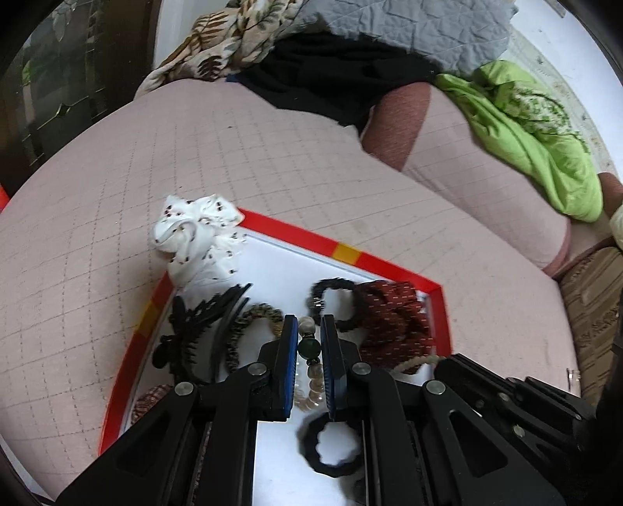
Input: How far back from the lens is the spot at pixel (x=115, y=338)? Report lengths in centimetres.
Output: 13.7 centimetres, roughly.
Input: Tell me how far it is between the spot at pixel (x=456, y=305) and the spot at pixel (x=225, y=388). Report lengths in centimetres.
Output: The distance is about 31.1 centimetres.
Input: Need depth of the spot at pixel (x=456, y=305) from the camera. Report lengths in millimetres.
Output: It's roughly 278 millimetres from the lens.
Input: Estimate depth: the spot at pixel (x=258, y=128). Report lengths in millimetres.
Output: Roughly 359 millimetres.
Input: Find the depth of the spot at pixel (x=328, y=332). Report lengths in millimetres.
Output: Depth: 102 millimetres.
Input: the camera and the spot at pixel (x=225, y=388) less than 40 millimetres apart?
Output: no
